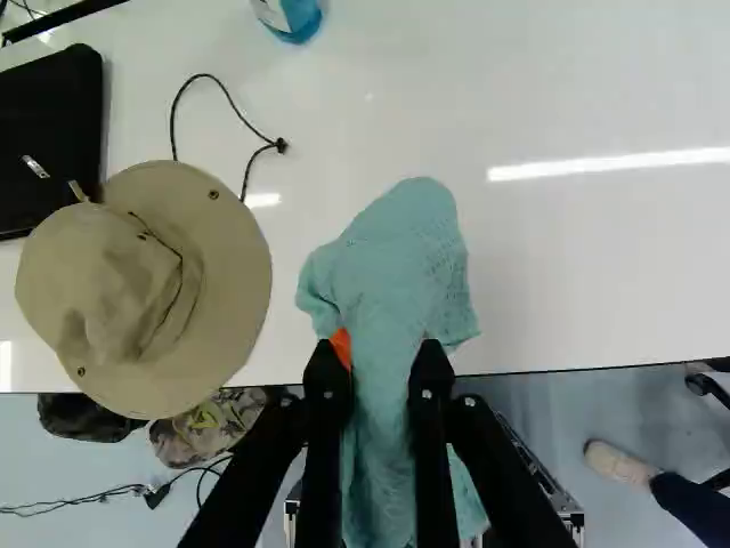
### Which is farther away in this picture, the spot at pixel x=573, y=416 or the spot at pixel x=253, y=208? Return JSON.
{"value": "spot at pixel x=573, y=416"}

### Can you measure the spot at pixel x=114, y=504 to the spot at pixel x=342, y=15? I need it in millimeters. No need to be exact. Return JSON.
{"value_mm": 2015}

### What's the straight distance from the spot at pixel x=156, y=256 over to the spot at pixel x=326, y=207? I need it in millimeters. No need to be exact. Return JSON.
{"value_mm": 193}

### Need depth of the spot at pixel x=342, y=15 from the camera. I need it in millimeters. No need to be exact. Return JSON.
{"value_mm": 355}

